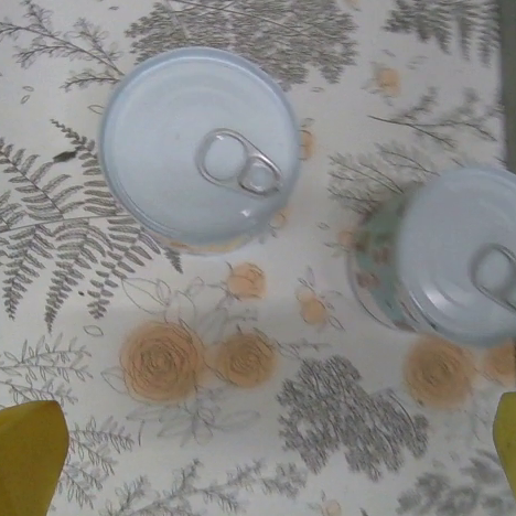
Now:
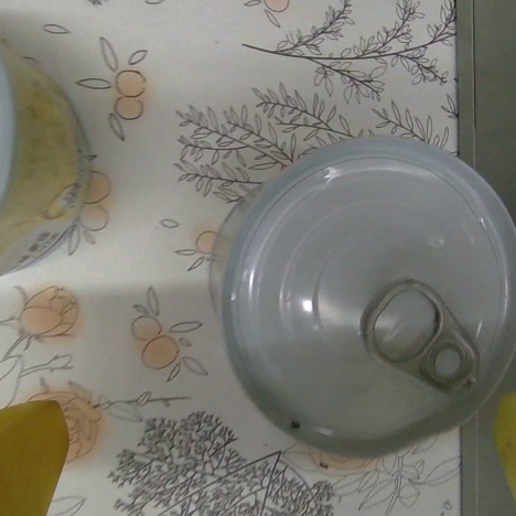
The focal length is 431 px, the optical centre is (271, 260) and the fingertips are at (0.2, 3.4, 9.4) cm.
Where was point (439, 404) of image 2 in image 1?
[514, 320]
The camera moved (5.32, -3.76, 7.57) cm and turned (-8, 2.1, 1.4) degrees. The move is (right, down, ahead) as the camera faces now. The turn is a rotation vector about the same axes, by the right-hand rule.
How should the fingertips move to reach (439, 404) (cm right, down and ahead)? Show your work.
Match in image 1: (514, 320)
Lens distortion: small
Corrected for the turn = (514, 320) rotated by (8, -2.1, -1.4) degrees = (492, 253)
Parallax in y = 253 − 404 = -151 px
Pixels from centre = 253 − 260 = -7 px
Depth = (focal length × move down − pixels from centre × move ahead) / parallax = (431 × (-3.76) − (-7) × 7.57) / (-151) = (-1620.56 − (-52.99)) / (-151) = -1567.57 / (-151) = 10.4 cm
Right of the camera = (x − centre x) × depth / focal length = (439 − 271) × 10.4 / 431 = 4.1 cm
Down from the camera = (y − centre y) × depth / focal length = (404 − 260) × 10.4 / 431 = 3.5 cm
Offset = (right, down, depth) − fingertips = (4.1, 3.5, 10.4) − (0.2, 3.4, 9.4) = (3.9, 0.1, 1.0) cm
Between the fingers? maybe
